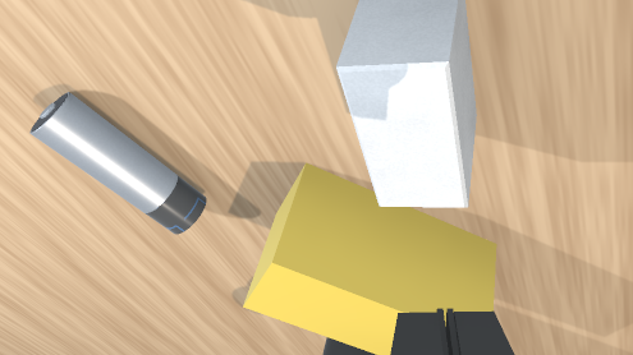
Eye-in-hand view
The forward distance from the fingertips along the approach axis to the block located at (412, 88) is 6 cm.
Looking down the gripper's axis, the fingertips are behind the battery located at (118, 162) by 12 cm.
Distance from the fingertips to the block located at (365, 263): 12 cm.
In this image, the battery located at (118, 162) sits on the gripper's left.
